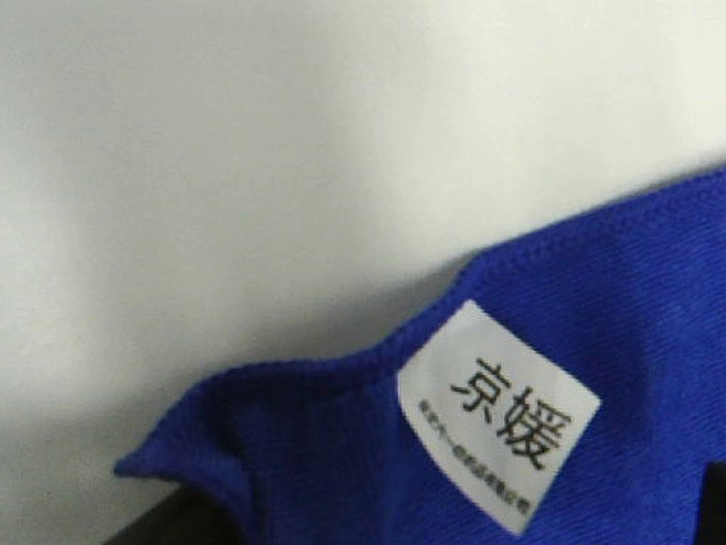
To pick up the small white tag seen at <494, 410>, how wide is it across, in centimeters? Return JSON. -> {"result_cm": 3.3}
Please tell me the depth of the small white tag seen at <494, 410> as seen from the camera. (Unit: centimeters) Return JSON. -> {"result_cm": 13.1}
